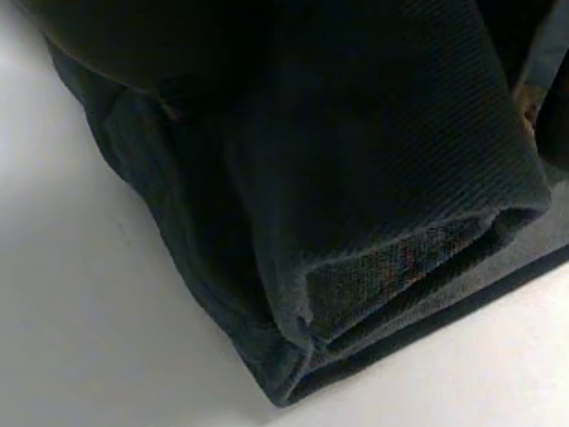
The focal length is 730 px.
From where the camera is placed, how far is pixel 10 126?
246 mm

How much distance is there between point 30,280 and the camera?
0.752ft

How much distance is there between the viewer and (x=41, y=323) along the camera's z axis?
0.23 m

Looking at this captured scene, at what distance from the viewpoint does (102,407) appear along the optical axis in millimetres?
220

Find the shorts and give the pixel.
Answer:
[385, 142]

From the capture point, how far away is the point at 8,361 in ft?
0.72

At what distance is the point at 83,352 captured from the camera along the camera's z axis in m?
0.23

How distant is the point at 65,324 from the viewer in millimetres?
227
